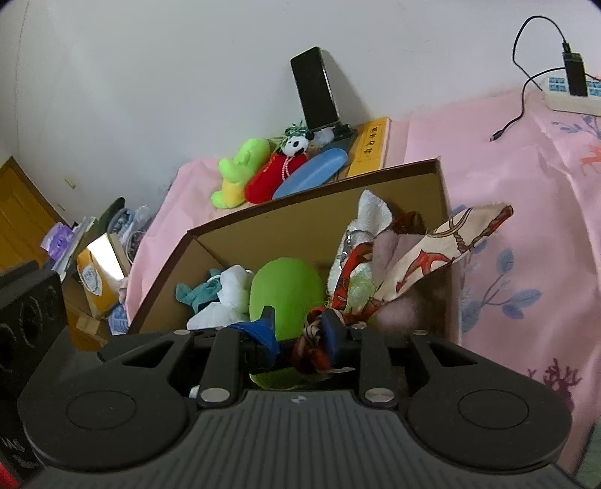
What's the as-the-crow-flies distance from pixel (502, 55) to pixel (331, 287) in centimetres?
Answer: 51.8 centimetres.
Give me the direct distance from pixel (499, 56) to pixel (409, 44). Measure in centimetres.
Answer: 17.8 centimetres.
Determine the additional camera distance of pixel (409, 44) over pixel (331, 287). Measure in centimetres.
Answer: 13.7 centimetres.
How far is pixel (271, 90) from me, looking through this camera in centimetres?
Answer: 55.0 centimetres.
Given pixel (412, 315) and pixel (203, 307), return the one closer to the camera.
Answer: Pixel (412, 315).
